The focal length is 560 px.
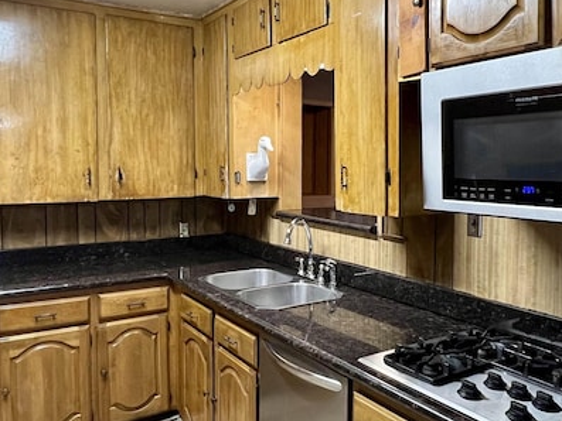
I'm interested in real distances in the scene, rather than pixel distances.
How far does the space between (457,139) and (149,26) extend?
2364 millimetres

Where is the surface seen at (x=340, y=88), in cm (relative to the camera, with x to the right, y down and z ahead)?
(23, -48, 216)

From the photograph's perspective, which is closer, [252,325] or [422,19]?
[422,19]

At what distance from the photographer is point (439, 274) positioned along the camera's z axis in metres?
2.11

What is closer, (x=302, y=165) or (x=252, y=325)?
(x=252, y=325)

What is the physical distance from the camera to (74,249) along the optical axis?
11.2ft

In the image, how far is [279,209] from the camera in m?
3.26

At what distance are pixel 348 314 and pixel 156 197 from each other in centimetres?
166

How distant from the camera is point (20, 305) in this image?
2.77 metres

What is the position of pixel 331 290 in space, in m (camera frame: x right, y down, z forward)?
(0.24, 0.37, 2.62)

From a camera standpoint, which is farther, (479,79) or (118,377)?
(118,377)

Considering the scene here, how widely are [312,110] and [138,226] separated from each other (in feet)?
4.42

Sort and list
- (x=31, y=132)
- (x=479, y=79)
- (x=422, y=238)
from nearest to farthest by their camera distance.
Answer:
(x=479, y=79) → (x=422, y=238) → (x=31, y=132)

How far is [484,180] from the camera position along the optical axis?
145 cm

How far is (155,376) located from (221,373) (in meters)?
0.73

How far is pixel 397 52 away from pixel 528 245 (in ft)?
2.57

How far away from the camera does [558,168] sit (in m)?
1.25

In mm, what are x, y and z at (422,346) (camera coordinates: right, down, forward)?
(432, 416, 1676)

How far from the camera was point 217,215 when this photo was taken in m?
3.88

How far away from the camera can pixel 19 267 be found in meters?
3.22

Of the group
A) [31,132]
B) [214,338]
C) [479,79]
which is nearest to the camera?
[479,79]

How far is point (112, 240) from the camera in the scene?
138 inches

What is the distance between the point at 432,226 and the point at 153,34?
210 cm
